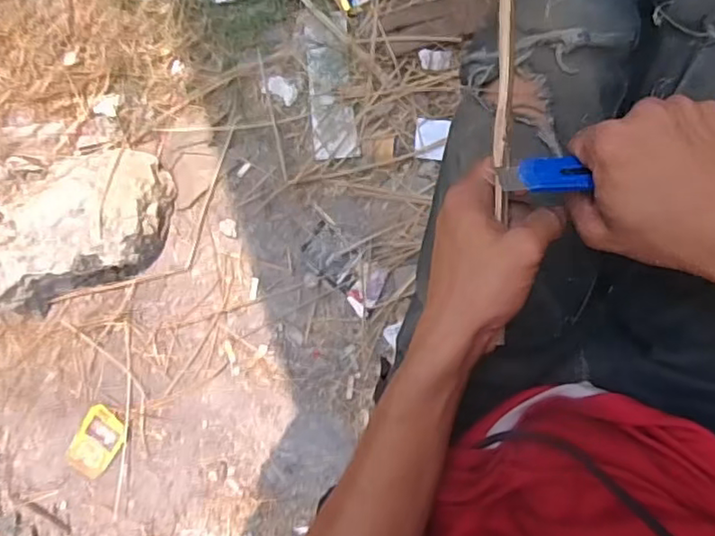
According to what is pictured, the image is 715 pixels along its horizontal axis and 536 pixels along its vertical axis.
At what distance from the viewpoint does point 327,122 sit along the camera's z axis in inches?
33.16

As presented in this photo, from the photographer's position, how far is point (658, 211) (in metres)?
0.307

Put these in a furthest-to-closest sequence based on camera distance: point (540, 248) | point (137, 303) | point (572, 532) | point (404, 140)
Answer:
point (137, 303)
point (404, 140)
point (572, 532)
point (540, 248)

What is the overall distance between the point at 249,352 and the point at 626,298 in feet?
1.900

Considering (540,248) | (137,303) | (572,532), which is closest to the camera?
(540,248)

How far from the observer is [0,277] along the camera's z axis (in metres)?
0.862

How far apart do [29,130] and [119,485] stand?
21.02 inches

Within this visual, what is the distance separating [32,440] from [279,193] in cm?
52.4

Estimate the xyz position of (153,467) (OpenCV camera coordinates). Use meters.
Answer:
(-0.293, 0.294, 0.947)

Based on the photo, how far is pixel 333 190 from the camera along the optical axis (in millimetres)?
860

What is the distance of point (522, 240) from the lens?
13.51 inches

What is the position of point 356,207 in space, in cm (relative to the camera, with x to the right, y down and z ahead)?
(0.3, -8.4, 84.7)

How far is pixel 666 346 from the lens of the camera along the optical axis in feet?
1.394

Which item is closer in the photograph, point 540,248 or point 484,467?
point 540,248

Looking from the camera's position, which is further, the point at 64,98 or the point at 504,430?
the point at 64,98

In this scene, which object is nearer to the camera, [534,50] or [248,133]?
[534,50]

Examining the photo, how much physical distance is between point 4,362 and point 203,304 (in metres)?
0.321

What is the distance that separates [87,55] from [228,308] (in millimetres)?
416

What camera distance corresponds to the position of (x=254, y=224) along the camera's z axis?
2.939 ft

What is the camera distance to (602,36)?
44.4 centimetres

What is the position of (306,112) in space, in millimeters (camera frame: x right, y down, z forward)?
(-66, -216, 866)

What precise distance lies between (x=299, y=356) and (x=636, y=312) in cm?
53.0

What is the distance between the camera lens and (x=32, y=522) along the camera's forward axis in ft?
3.249
